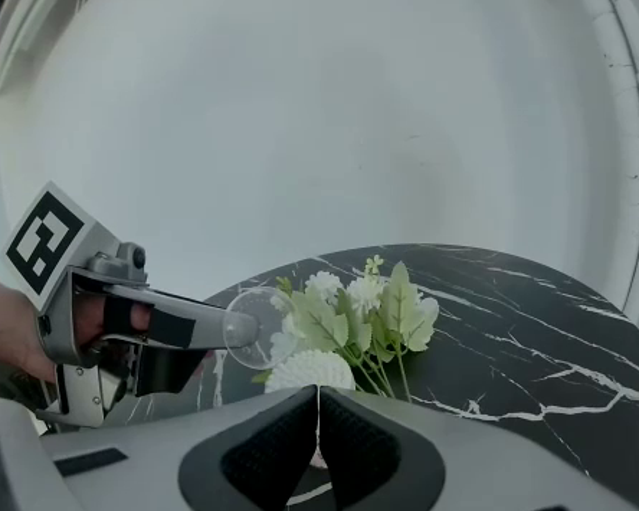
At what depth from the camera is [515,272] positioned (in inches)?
11.78

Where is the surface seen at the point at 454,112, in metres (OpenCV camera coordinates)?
(0.349, -0.386, 0.478)

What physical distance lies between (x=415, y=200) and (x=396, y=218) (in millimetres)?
70

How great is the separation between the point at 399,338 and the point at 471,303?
0.489ft

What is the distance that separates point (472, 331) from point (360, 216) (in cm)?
45.4

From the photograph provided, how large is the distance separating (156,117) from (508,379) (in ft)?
3.525

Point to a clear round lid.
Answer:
[252, 321]

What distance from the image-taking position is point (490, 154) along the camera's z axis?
0.483 m

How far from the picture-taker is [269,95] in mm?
556

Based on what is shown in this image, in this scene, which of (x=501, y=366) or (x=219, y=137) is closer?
(x=501, y=366)

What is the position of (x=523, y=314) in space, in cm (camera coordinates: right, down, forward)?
(25.3, 6.5, 20.3)

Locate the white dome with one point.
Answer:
(313, 372)

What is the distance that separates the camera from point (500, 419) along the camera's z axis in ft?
0.350

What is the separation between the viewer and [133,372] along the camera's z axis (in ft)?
0.434

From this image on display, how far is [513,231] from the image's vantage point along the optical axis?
0.514 metres

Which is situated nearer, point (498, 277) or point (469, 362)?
point (469, 362)

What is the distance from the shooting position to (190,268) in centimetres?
76.7

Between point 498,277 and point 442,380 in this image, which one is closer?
point 442,380

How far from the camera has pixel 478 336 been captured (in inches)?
7.79
